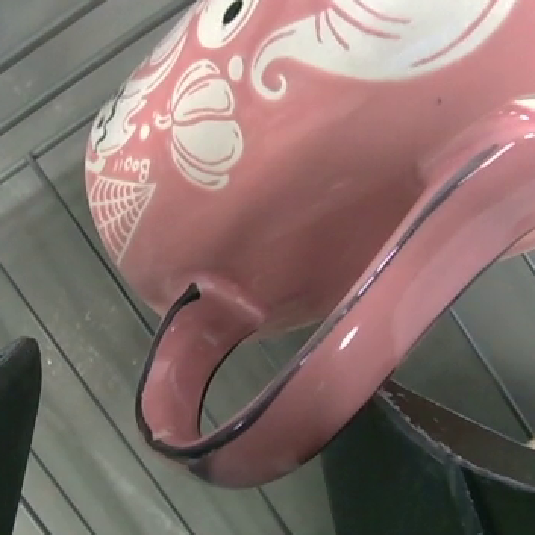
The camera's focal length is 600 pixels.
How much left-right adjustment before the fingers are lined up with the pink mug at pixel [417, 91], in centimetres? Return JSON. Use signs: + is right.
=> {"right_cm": 3.7}
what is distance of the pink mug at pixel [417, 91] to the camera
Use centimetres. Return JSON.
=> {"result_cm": 8.5}
